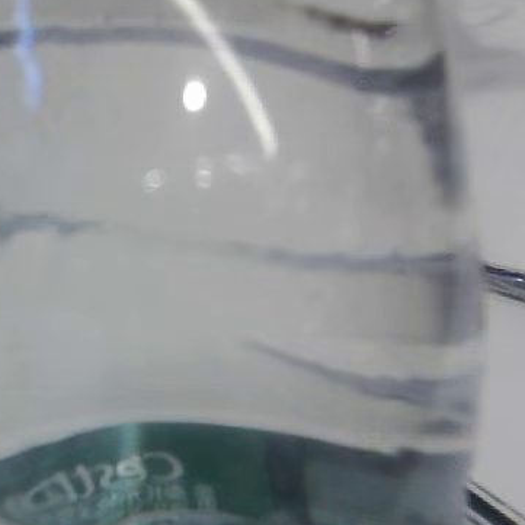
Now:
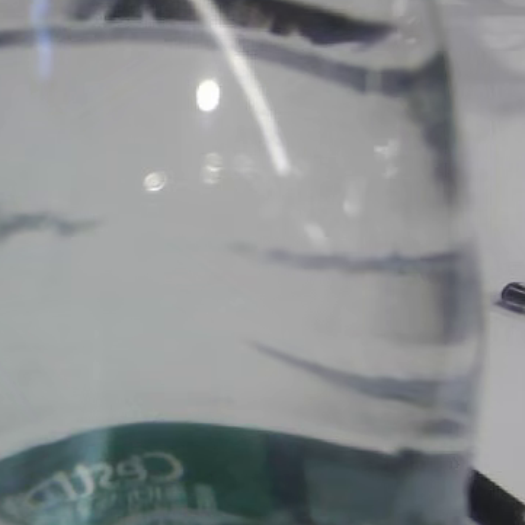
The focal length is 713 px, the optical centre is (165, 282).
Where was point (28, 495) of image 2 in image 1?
on the gripper
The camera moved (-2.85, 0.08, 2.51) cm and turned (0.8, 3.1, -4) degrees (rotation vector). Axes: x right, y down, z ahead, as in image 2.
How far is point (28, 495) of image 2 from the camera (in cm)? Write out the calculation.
Same point in image 1: it moves with the camera, so can't triangulate
Depth by eye ≈ 10.4 cm
